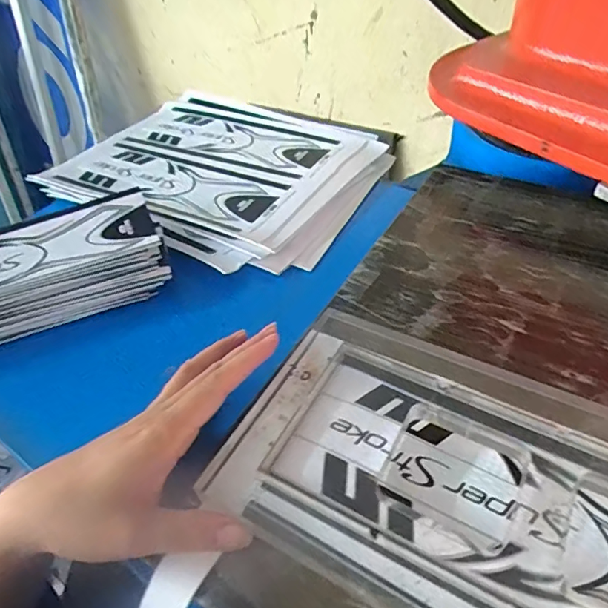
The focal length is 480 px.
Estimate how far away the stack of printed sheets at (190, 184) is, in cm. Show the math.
Endpoints: (27, 175), (328, 246)
Real size ≈ 37.1 cm
Apparent size = √((328 − 27)² + (246 − 175)²) = 309 px
Distance from the camera = focal length × real size / apparent size = 480 × 37.1 / 309 = 57.6 cm
